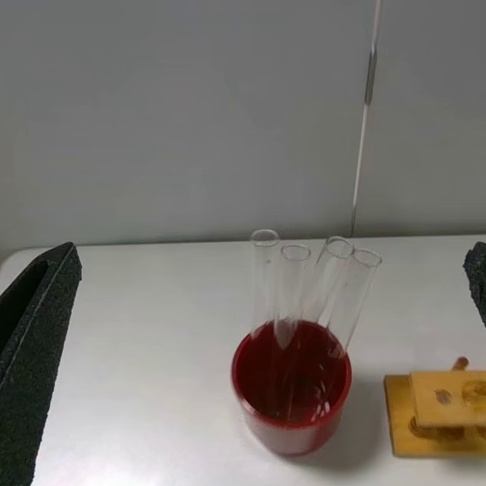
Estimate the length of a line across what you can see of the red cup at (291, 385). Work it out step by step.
True size ≈ 8.6 cm
Opposite edges: (290, 341), (295, 455)
Apparent size = √((295 - 290)² + (455 - 341)²) = 114 px
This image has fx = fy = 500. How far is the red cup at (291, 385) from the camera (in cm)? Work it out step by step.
Distance = focal length · true size / apparent size = 500 · 8.6 / 114 = 37.7 cm
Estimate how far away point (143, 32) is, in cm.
35.1
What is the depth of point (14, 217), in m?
0.52
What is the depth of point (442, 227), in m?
0.52
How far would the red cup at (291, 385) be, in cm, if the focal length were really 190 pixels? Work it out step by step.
Distance = focal length · true size / apparent size = 190 · 8.6 / 114 = 14.3 cm
